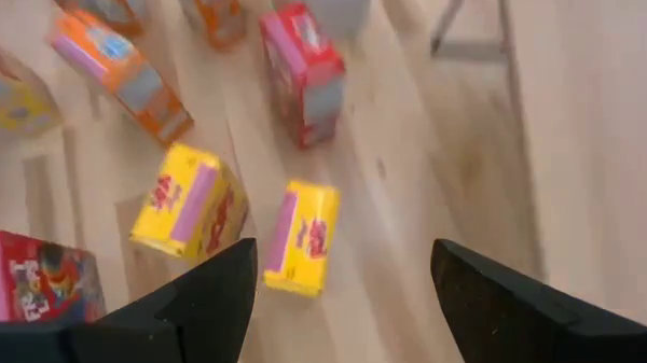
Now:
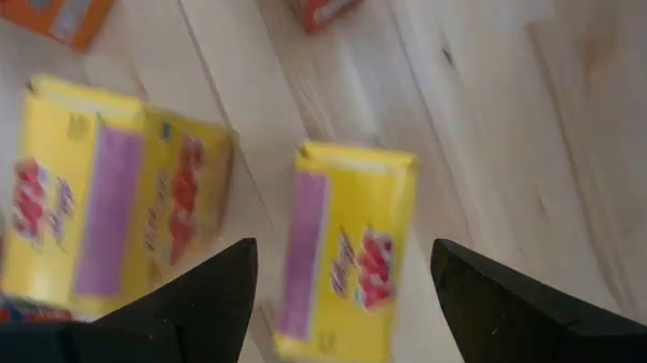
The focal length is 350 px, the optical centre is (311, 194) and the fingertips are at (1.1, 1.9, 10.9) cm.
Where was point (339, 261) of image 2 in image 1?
[299, 232]
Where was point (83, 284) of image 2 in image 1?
[175, 233]
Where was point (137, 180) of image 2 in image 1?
[209, 191]
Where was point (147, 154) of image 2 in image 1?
[216, 180]
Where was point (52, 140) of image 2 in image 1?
[178, 166]
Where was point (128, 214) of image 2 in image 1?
[202, 206]
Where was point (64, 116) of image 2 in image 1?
[186, 157]
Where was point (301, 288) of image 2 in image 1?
[279, 246]
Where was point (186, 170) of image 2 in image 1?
[225, 202]
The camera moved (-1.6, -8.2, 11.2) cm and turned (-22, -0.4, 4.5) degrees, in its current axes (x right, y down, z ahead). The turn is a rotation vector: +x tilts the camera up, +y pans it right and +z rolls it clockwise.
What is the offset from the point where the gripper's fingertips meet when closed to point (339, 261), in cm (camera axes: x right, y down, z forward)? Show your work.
In image 1: (299, 232)
Lens distortion: small
Without the rotation = (299, 232) rotated by (22, 0.4, -4.5) degrees = (299, 96)
Parallax in y = 96 − 261 = -165 px
Pixels from centre = 96 − 194 = -98 px
Depth = (focal length × move down − pixels from centre × move ahead) ÷ parallax = (350 × (-8.2) − (-98) × 11.2) ÷ (-165) = (-2870 − (-1097.6)) ÷ (-165) = -1772.4 ÷ (-165) = 10.7 cm
Right of the camera = (x − centre x) × depth ÷ focal length = (339 − 311) × 10.7 ÷ 350 = 0.9 cm
Down from the camera = (y − centre y) × depth ÷ focal length = (261 − 194) × 10.7 ÷ 350 = 2.0 cm
From the fingertips = (right, down, depth) − fingertips = (0.9, 2.0, 10.7) − (1.1, 1.9, 10.9) = (-0.2, 0.1, -0.2) cm
Would closing now pinch that exact spot? yes
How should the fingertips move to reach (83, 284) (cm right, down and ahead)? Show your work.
In image 1: (175, 233)
Lens distortion: small
Without the rotation = (175, 233) rotated by (22, 0.4, -4.5) degrees = (172, 107)
Parallax in y = 107 − 284 = -177 px
Pixels from centre = 107 − 194 = -87 px
Depth = (focal length × move down − pixels from centre × move ahead) ÷ parallax = (350 × (-8.2) − (-87) × 11.2) ÷ (-177) = (-2870 − (-974.4)) ÷ (-177) = -1895.6 ÷ (-177) = 10.7 cm
Right of the camera = (x − centre x) × depth ÷ focal length = (83 − 311) × 10.7 ÷ 350 = -7.0 cm
Down from the camera = (y − centre y) × depth ÷ focal length = (284 − 194) × 10.7 ÷ 350 = 2.8 cm
From the fingertips = (right, down, depth) − fingertips = (-7.0, 2.8, 10.7) − (1.1, 1.9, 10.9) = (-8.1, 0.9, -0.2) cm
Would closing now pinch that exact spot? no
